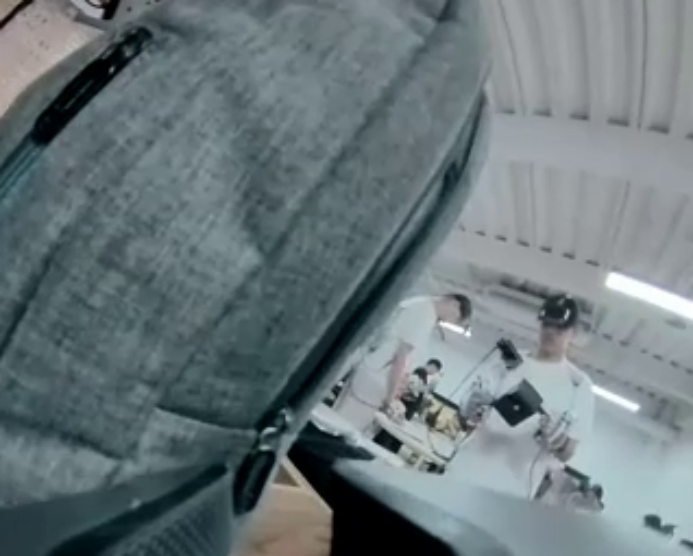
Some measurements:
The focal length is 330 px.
Depth to the bag at [177, 199], please.
Options: 8.8 cm | 19.2 cm | 42.0 cm
8.8 cm
what is distance of the spot at pixel [373, 77] to the camera
Options: 6.6 cm | 11.2 cm | 32.3 cm | 19.0 cm
11.2 cm
What's nearer the camera in this picture, the spot at pixel [75, 273] or the spot at pixel [521, 134]?
Options: the spot at pixel [521, 134] | the spot at pixel [75, 273]
the spot at pixel [75, 273]
The spot at pixel [513, 68] and the spot at pixel [399, 140]: which of them is farther from the lens?
Options: the spot at pixel [399, 140] | the spot at pixel [513, 68]
the spot at pixel [513, 68]
Camera-to-spot at pixel [338, 51] range?
Options: 10.6 cm | 7.1 cm | 16.0 cm | 24.0 cm
10.6 cm
How far from the spot at pixel [399, 140] is the bag at [177, 199]?
Options: 3.7 cm | 7.8 cm
7.8 cm
